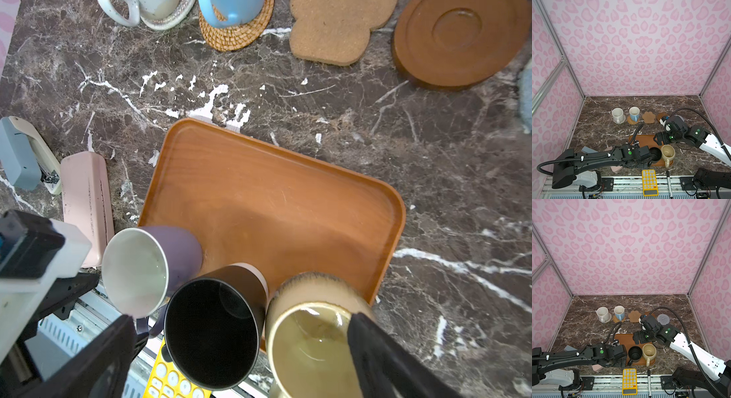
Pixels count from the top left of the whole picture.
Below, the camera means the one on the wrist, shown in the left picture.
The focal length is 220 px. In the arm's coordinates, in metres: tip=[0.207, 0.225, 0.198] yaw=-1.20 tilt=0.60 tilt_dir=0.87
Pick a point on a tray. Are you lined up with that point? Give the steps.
Tray: at (268, 193)
Going straight down, the gripper lands at: (286, 251)
Offset right in the picture ≈ -0.021 m
Offset up in the picture ≈ 0.068 m
Picture right, in the arm's axes = (cos(yaw), sin(yaw)) = (cos(-1.20), sin(-1.20)) = (0.362, -0.932)
Picture up, in the arm's axes = (-sin(yaw), cos(yaw)) = (0.932, 0.362)
Move = offset right × picture right + offset up × picture up = -0.021 × (0.362, -0.932) + 0.068 × (0.932, 0.362) = (0.056, 0.044) m
Target = tip + move = (0.207, 0.225) + (0.056, 0.044) = (0.263, 0.269) m
Distance to move = √(0.056² + 0.044²) = 0.071 m
Lined up (within 0.02 m)? 0.071 ≥ 0.02, so no
